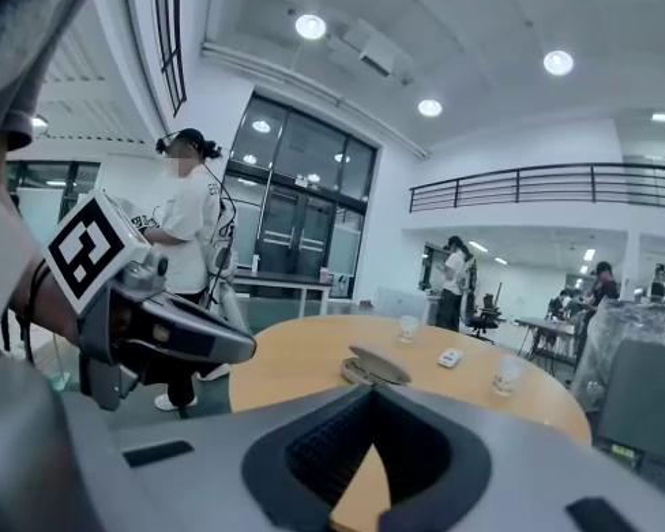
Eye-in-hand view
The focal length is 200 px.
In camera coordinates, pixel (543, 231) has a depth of 247.7 cm.
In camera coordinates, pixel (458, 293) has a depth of 215.0 cm.
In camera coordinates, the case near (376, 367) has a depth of 40.5 cm.
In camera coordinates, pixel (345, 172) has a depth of 503.1 cm.
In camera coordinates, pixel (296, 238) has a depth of 479.9 cm.
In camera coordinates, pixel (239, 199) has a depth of 426.5 cm.
